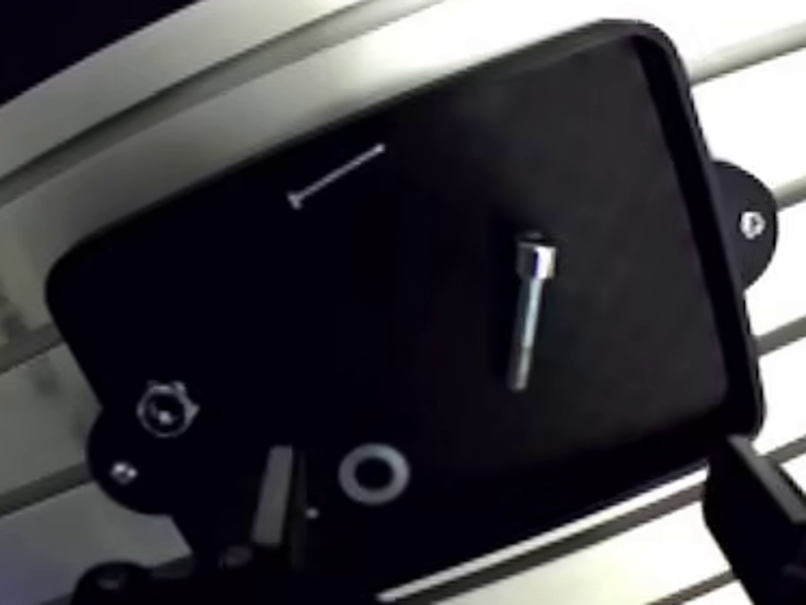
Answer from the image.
From where the picture was taken, the nut is about 26.0 cm away.
Edge to edge, the nut spans 1.9 cm.
The estimated distance from the black tray at (623, 191) to the nut at (169, 405) is 15.7 cm.
